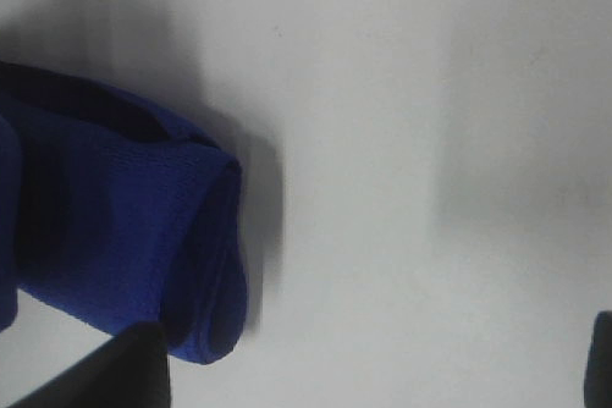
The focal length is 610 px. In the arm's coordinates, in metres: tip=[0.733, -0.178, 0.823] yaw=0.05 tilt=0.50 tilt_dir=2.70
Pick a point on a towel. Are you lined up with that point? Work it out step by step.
Towel: at (126, 231)
Going straight down, the gripper lands at: (468, 279)
Error right in the image ≈ -0.099 m
Error up in the image ≈ 0.012 m
Image right, in the arm's axes = (cos(yaw), sin(yaw)) = (cos(0.05), sin(0.05)) = (0.999, 0.050)
Image up, in the arm's axes = (-sin(yaw), cos(yaw)) = (-0.050, 0.999)
Move = error right × image right + error up × image up = -0.099 × (0.999, 0.050) + 0.012 × (-0.050, 0.999) = (-0.100, 0.007) m
Target = tip + move = (0.733, -0.178) + (-0.100, 0.007) = (0.633, -0.171) m
Distance to move = √((-0.100)² + 0.007²) = 0.100 m
Lined up (within 0.02 m)? 0.100 ≥ 0.02, so no
